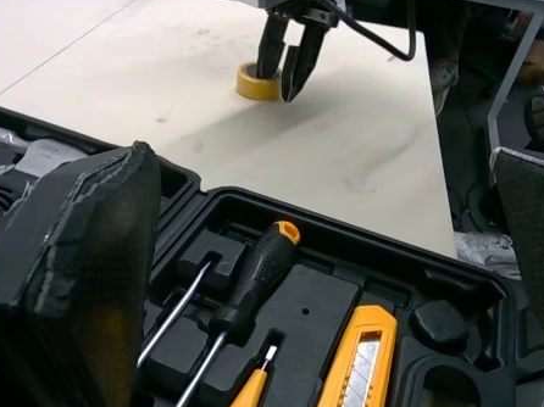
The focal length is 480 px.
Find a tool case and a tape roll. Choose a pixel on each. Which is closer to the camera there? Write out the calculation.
Tool case: at (453, 311), depth ≈ 26.1 cm
Tape roll: at (257, 89), depth ≈ 45.5 cm
Comparison: 26.1 < 45.5
Answer: tool case
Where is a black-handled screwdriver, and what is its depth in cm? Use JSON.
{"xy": [268, 262], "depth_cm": 26.4}
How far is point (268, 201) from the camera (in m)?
0.293
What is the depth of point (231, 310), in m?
0.237
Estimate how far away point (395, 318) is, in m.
0.254
